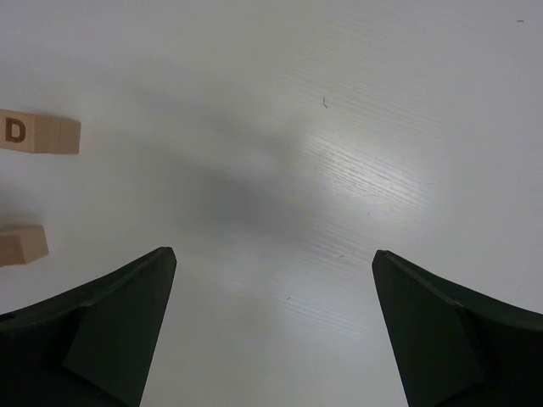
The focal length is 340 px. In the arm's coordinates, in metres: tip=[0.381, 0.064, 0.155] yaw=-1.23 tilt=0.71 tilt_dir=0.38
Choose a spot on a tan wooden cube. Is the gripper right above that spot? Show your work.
Tan wooden cube: at (25, 131)
Going straight down, the gripper lands at: (279, 204)
Offset right in the picture ~ -0.192 m
Offset up in the picture ~ 0.065 m
Picture right, in the arm's axes = (cos(yaw), sin(yaw)) = (cos(-1.23), sin(-1.23)) = (0.334, -0.942)
Picture up, in the arm's axes = (-sin(yaw), cos(yaw)) = (0.942, 0.334)
Move = offset right * picture right + offset up * picture up = -0.192 * (0.334, -0.942) + 0.065 * (0.942, 0.334) = (-0.003, 0.203) m
New position = tip + move = (0.381, 0.064) + (-0.003, 0.203) = (0.378, 0.267) m
Distance to move = sqrt((-0.003)**2 + 0.203**2) = 0.203 m
Lined up (within 0.02 m)? 0.203 >= 0.02, so no
